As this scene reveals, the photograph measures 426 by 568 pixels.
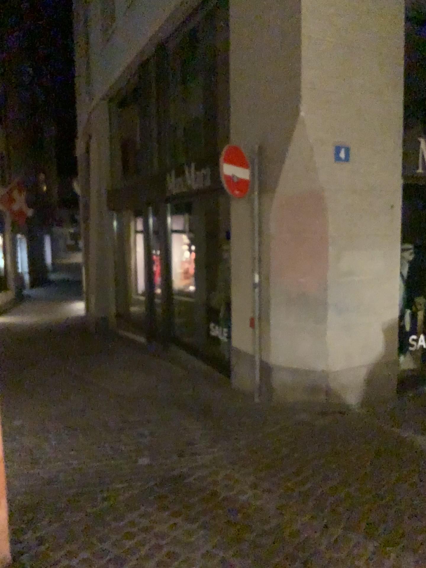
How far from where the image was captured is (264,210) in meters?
4.88

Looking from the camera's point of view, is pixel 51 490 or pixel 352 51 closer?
pixel 51 490

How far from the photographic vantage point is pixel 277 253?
4.86 meters

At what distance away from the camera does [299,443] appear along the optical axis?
3920mm

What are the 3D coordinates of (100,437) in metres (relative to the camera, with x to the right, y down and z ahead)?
(-0.97, 1.37, 4.14)

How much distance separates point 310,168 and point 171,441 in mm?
2737

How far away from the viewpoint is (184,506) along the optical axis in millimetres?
2975

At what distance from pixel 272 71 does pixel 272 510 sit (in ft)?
12.4

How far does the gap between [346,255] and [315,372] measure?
3.95ft

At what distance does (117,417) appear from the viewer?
15.3 ft

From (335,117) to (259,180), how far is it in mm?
947

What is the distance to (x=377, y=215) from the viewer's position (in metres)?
4.83

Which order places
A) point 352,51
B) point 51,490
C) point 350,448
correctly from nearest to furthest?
point 51,490, point 350,448, point 352,51

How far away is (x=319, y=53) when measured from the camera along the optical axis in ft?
14.3

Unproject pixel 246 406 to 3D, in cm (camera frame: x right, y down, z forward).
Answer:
(35, 130, 486)

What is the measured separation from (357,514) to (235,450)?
1119 mm

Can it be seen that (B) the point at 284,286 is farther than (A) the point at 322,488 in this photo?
Yes

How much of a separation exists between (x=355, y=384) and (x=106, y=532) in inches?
116

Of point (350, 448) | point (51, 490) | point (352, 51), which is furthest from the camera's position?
point (352, 51)

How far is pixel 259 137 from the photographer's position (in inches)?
192

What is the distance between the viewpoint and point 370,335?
489cm

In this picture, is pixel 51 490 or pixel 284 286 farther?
pixel 284 286

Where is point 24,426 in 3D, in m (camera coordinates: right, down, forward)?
(-1.77, 1.40, 4.52)
